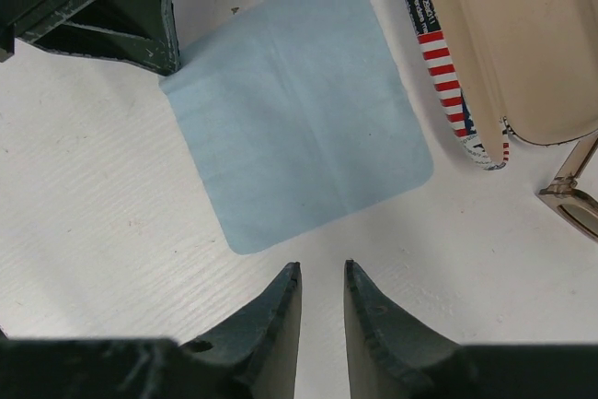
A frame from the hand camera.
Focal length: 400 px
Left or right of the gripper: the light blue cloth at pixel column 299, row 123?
Left.
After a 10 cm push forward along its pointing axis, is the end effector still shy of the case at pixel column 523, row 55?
Yes.
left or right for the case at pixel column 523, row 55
Right.
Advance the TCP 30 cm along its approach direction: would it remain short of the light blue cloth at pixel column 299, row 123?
No.
